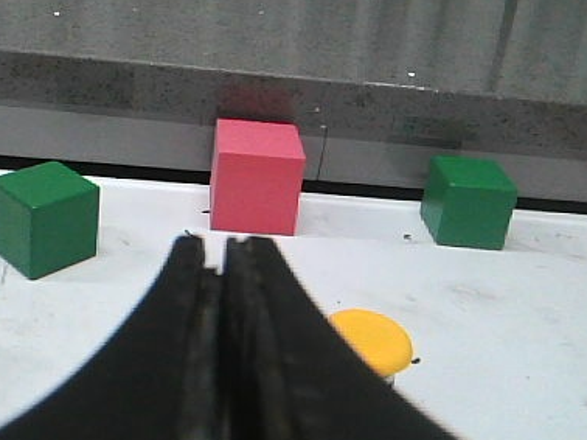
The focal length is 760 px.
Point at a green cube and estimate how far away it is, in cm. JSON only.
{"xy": [42, 206], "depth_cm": 43.9}
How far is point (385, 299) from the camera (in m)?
0.474
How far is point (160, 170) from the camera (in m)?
0.598
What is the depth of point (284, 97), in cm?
56.8
